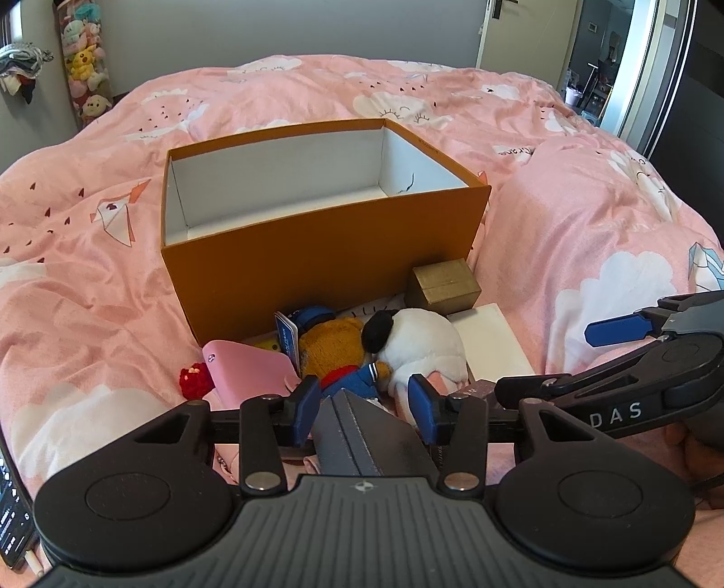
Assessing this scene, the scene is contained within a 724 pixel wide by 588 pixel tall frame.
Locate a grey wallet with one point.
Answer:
[357,429]

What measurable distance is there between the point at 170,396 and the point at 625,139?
8.301 ft

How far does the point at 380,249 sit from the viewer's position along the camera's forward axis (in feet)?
0.98

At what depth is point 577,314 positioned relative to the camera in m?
0.29

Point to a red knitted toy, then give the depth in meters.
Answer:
[194,380], 0.245 meters

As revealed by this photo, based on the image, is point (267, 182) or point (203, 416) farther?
point (267, 182)

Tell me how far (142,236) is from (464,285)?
1.313 ft

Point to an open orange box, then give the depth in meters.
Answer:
(317, 272), 0.285 meters

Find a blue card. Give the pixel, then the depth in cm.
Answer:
(287, 336), 28.0 cm

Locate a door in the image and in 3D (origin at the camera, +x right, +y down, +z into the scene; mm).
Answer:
(520, 32), at (1058, -1819, 1543)

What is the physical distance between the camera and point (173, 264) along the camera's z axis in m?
0.21

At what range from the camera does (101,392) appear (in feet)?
0.58

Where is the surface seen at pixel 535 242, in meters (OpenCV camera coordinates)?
(0.196, -0.067, 0.347)

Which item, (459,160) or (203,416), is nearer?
(203,416)

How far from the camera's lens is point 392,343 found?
265 mm

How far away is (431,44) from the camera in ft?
5.51

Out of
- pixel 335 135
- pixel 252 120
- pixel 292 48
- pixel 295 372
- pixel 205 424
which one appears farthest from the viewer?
pixel 292 48

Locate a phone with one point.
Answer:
(9, 511)

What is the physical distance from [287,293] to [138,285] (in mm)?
203

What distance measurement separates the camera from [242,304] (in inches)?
10.68

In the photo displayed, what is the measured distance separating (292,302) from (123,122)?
83.0 cm

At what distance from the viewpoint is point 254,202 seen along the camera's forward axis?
439mm

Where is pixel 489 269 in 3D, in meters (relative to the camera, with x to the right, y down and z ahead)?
(0.146, -0.036, 0.373)
